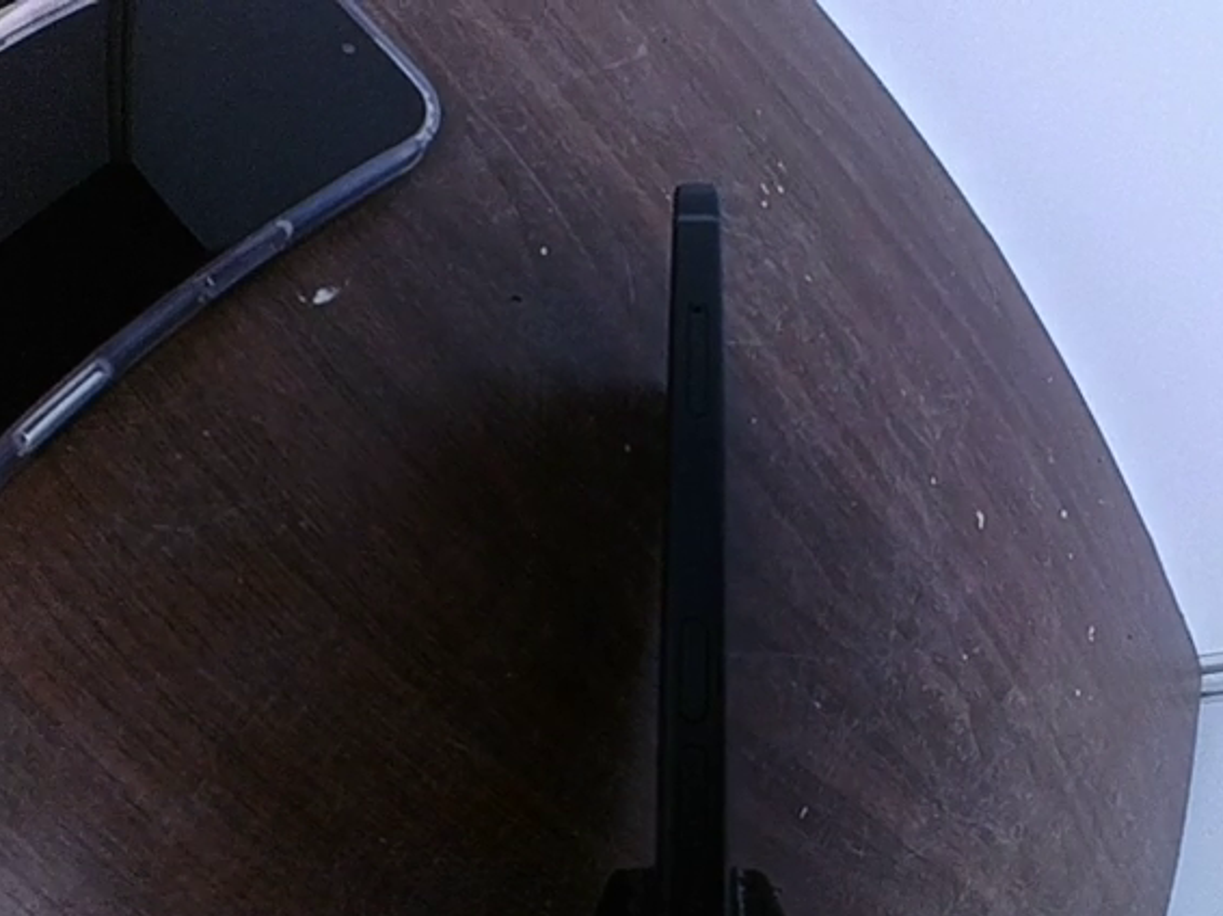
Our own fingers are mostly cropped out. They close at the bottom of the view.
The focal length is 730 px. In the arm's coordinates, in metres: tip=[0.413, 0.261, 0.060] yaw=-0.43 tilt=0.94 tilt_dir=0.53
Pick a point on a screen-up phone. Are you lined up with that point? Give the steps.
Screen-up phone: pixel (171, 139)
Where the gripper would land if lowered straight down: (547, 860)
Error right in the picture ≈ -0.093 m
Error up in the picture ≈ 0.119 m
Picture right, in the arm's axes = (cos(yaw), sin(yaw)) = (cos(-0.43), sin(-0.43)) = (0.909, -0.417)
Picture up, in the arm's axes = (-sin(yaw), cos(yaw)) = (0.417, 0.909)
Move = error right × picture right + error up × picture up = -0.093 × (0.909, -0.417) + 0.119 × (0.417, 0.909) = (-0.035, 0.147) m
Target = tip + move = (0.413, 0.261) + (-0.035, 0.147) = (0.378, 0.408) m
Length of the move = √((-0.035)² + 0.147²) = 0.151 m
Lined up (within 0.02 m)? 0.151 ≥ 0.02, so no
